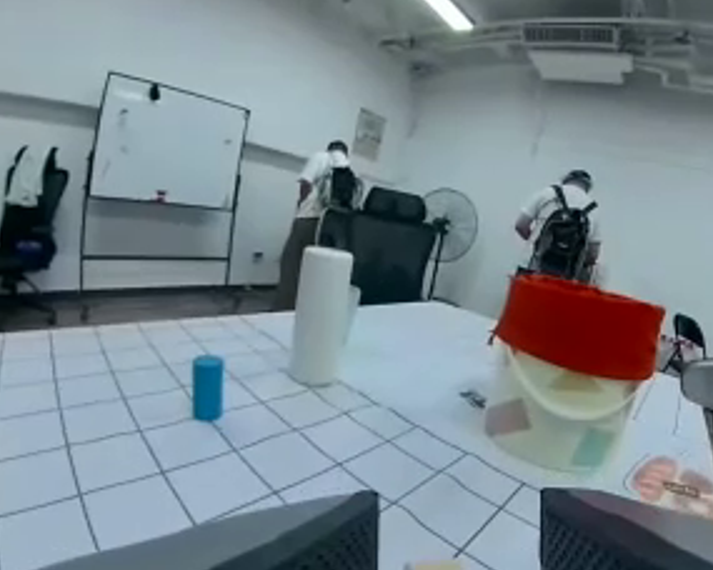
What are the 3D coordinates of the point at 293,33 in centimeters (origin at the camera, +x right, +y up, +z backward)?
(-71.6, 245.0, -347.4)

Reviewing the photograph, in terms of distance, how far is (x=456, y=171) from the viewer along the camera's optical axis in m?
4.37

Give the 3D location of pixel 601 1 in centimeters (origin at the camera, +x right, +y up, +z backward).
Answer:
(203.1, 268.5, -251.7)

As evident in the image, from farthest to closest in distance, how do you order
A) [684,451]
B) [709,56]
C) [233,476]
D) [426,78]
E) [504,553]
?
[426,78]
[709,56]
[684,451]
[233,476]
[504,553]

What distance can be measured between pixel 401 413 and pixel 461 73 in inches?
195.85

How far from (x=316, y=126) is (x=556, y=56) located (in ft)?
8.16

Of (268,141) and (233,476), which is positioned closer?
(233,476)

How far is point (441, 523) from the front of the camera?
26.1 cm

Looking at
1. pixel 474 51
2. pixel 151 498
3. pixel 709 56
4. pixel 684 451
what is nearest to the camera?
pixel 151 498

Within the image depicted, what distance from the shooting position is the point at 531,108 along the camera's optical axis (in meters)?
3.70

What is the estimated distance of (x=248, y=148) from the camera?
3562mm

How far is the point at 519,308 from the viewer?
37.7 centimetres

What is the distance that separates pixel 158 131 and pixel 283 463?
3210 mm

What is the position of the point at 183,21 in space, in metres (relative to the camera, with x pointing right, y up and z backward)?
(-1.511, 2.126, -2.805)

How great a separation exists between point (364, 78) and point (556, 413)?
4612mm

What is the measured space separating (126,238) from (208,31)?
1.82 meters

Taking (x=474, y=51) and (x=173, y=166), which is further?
(x=474, y=51)

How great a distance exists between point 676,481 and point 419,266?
1.83m

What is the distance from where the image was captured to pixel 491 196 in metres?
4.04

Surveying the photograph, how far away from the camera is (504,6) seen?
124.52 inches

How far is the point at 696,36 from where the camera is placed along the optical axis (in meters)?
2.01

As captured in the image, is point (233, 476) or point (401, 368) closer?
point (233, 476)

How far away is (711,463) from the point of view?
32.3 centimetres
